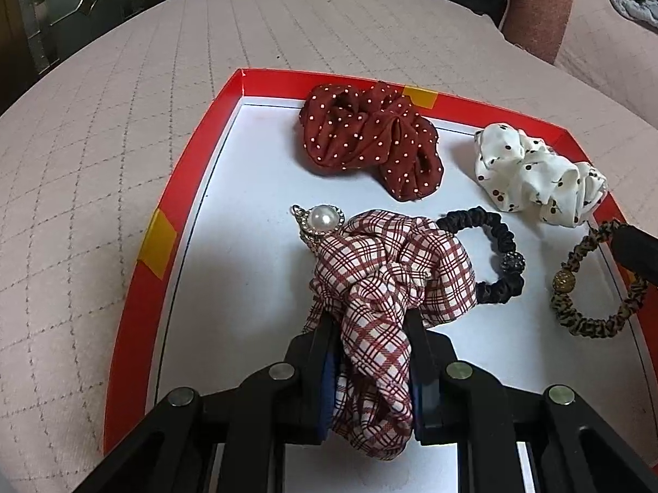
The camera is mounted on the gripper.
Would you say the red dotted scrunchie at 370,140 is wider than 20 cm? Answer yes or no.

no

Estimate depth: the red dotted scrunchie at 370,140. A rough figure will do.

16 cm

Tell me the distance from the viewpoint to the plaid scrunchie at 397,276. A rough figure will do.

11 cm

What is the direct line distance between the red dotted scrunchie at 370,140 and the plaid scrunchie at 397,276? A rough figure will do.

8 cm

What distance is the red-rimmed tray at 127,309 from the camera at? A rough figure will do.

9 cm

